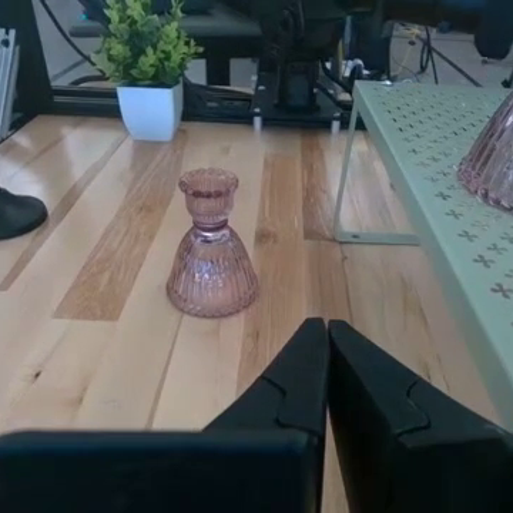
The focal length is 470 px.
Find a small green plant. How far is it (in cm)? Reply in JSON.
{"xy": [147, 52], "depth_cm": 50.7}
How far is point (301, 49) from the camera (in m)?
0.598
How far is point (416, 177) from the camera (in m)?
0.212
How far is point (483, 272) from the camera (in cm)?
15.4
